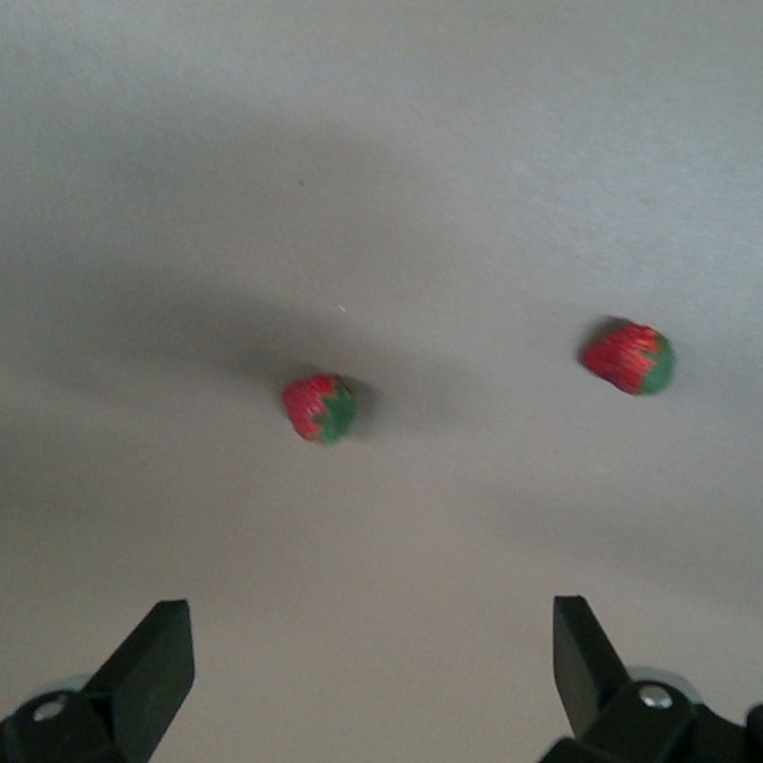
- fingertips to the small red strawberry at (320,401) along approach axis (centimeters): 11.8
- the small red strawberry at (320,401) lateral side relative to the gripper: left
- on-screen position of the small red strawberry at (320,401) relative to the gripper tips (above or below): above
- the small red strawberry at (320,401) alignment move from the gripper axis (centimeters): left: 3.0, up: 3.9
